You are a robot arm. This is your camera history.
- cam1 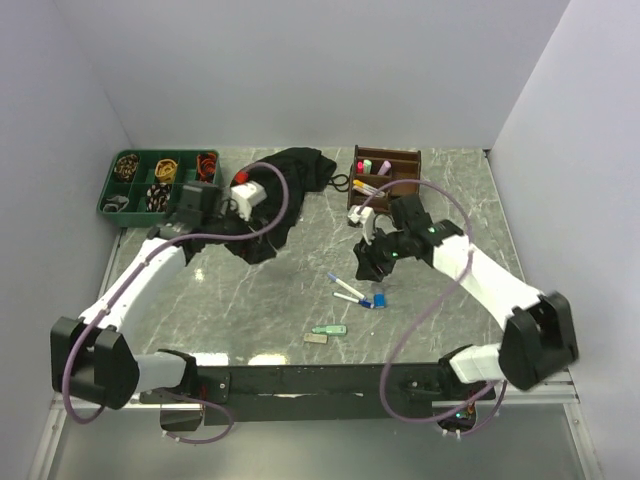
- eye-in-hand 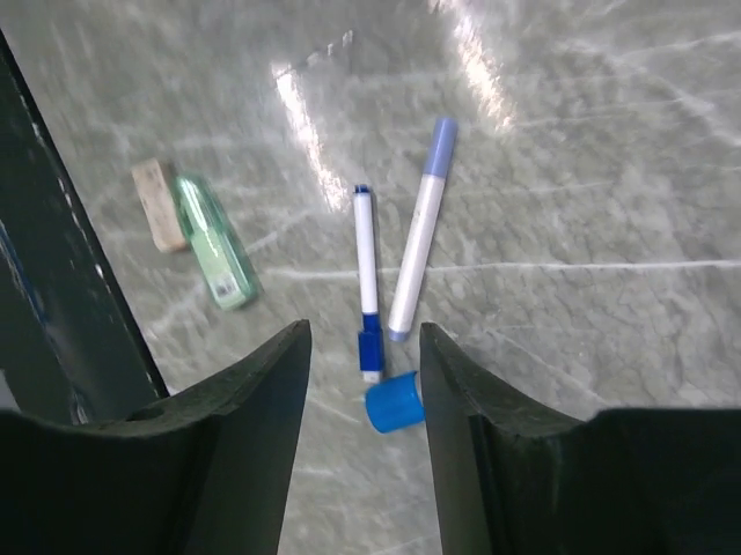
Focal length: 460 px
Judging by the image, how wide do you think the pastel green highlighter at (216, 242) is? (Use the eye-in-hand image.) 2.6 centimeters
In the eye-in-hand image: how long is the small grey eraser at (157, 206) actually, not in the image 5.7 centimeters
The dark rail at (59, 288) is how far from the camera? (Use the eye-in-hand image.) 31.2 centimeters
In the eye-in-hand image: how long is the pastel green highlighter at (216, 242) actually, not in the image 8.8 centimeters
